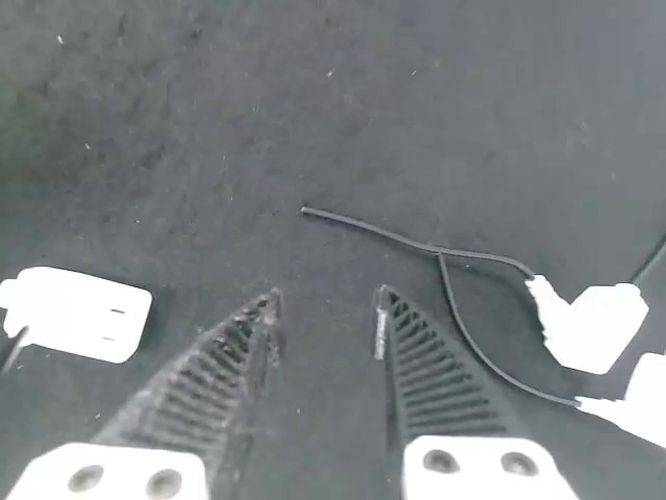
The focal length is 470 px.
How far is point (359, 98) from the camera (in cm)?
23.3
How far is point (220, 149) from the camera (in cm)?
21.6
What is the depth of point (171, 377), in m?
0.092
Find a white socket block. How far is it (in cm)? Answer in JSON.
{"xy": [73, 314], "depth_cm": 19.8}
